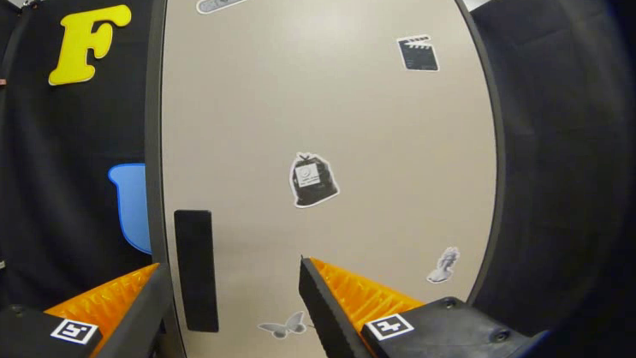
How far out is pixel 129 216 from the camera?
1.925 feet

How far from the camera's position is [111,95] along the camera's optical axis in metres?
0.559

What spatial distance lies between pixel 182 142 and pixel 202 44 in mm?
103

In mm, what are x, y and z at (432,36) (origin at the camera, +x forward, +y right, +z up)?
(246, 140, 161)

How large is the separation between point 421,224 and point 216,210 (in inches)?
7.41

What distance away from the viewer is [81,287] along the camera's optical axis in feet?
1.767

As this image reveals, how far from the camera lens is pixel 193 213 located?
209 millimetres

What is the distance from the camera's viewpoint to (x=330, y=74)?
22.5 cm

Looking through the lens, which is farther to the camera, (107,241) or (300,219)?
(107,241)

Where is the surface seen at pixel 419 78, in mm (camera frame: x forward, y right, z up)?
(243, 107, 103)

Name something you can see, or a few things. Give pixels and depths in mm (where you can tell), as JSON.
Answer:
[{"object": "door handle", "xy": [196, 270]}, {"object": "cabinet door", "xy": [322, 167], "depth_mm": 227}]

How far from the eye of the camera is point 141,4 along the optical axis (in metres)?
0.558

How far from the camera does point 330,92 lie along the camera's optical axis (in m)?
0.226

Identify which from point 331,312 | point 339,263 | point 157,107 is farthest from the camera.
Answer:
point 339,263

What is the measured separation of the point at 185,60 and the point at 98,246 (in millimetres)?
700

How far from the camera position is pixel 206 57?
201 millimetres

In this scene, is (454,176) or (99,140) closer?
(454,176)

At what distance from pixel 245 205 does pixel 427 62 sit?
0.236 metres
